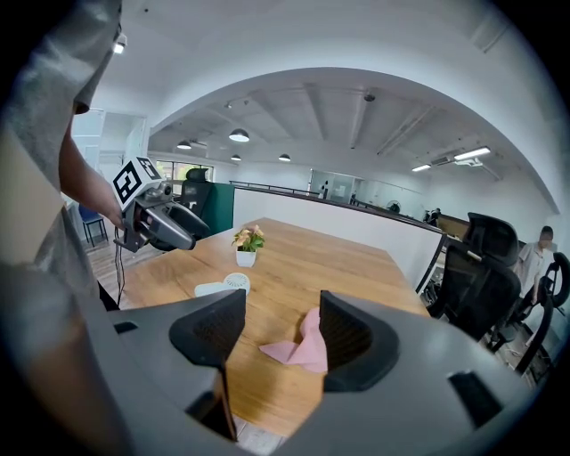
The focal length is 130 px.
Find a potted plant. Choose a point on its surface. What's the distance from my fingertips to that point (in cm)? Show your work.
Where the fingertips would meet: pixel (277, 288), depth: about 10.7 cm
Potted plant: pixel (250, 240), depth: about 44.0 cm
Forward = object depth - fingertip depth = 44.0 - 10.7 = 33.3 cm
Right of the fingertips: about -10.9 cm
Down from the fingertips: about -0.3 cm
Straight-line distance = sqrt(forward^2 + right^2 + down^2) = sqrt(33.3^2 + (-10.9)^2 + (-0.3)^2) = 35.0 cm
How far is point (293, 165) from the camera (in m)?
5.89
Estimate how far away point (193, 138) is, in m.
4.17
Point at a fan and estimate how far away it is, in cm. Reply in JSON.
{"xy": [393, 207], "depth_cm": 216.9}
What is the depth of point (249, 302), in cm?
32.5
